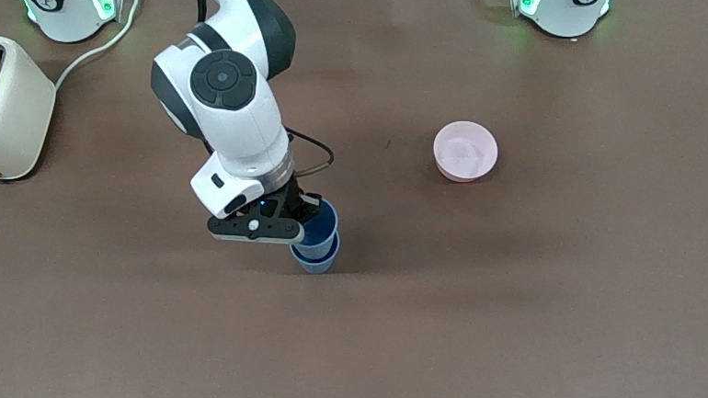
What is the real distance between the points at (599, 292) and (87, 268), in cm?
93.1
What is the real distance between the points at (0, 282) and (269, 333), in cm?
50.8
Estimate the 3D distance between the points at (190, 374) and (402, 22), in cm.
83.5
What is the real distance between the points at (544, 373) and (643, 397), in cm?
16.5
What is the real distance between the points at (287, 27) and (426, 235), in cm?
55.0
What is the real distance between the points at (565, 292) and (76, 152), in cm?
97.2
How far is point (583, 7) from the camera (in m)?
1.213
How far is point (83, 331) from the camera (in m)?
1.080
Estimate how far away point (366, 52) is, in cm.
126.7
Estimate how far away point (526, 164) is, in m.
1.176
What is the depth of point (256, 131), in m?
0.644
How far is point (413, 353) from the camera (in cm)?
105.2
